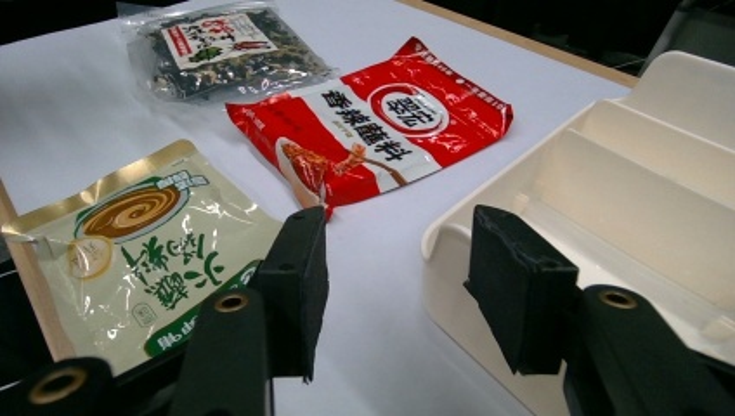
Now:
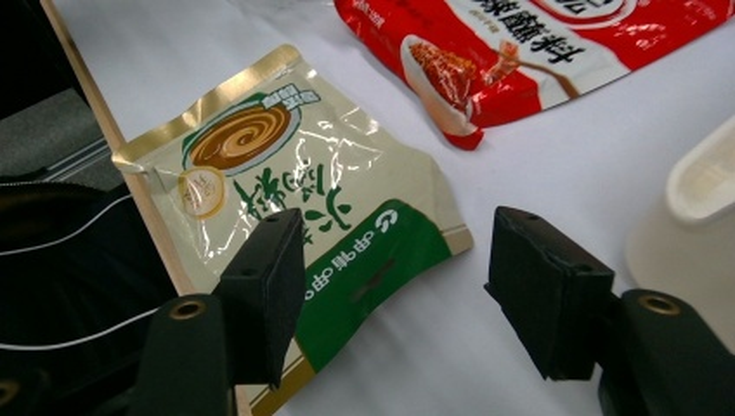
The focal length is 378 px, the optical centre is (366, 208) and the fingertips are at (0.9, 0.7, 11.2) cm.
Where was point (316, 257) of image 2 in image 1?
[188, 308]
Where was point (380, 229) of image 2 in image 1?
[243, 282]
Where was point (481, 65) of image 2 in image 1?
[332, 160]
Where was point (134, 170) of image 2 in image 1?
[23, 240]
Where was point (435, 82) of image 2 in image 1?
[299, 172]
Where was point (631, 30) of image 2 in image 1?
[444, 139]
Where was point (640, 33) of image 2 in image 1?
[449, 142]
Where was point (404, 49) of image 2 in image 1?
[278, 147]
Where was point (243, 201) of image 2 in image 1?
[128, 265]
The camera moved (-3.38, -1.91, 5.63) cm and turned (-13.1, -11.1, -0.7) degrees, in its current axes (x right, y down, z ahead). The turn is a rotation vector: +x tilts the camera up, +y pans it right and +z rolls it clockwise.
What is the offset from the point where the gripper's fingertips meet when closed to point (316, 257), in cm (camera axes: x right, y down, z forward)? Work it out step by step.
In image 1: (188, 308)
Lens distortion: small
Corrected for the turn = (188, 308) rotated by (13.1, 11.1, 0.7) degrees = (275, 214)
Disparity in y = 214 - 257 = -43 px
Pixels from centre = 214 - 208 = 6 px
Depth = (focal length · move down - pixels from centre · move ahead) / disparity = (378 · (-1.91) - 6 · 5.63) / (-43) = (-721.98 - 33.78) / (-43) = -755.76 / (-43) = 17.6 cm
Right of the camera = (x - centre x) · depth / focal length = (316 - 366) · 17.6 / 378 = -2.3 cm
Down from the camera = (y - centre y) · depth / focal length = (257 - 208) · 17.6 / 378 = 2.3 cm
From the fingertips = (right, down, depth) - fingertips = (-2.3, 2.3, 17.6) - (0.9, 0.7, 11.2) = (-3.2, 1.6, 6.4) cm
Between the fingers? no
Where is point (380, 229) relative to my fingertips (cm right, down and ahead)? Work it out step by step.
In image 1: (243, 282)
Lens distortion: small
Corrected for the turn = (243, 282) rotated by (13.1, 11.1, 0.7) degrees = (321, 192)
Disparity in x = 321 - 380 = -59 px
Pixels from centre = 321 - 366 = -45 px
Depth = (focal length · move right - pixels from centre · move ahead) / disparity = (378 · (-3.38) - (-45) · 5.63) / (-59) = (-1277.64 - (-253.35)) / (-59) = -1024.29 / (-59) = 17.4 cm
Right of the camera = (x - centre x) · depth / focal length = (380 - 366) · 17.4 / 378 = 0.6 cm
Down from the camera = (y - centre y) · depth / focal length = (229 - 208) · 17.4 / 378 = 1.0 cm
From the fingertips = (right, down, depth) - fingertips = (0.6, 1.0, 17.4) - (0.9, 0.7, 11.2) = (-0.3, 0.3, 6.2) cm
Between the fingers? no
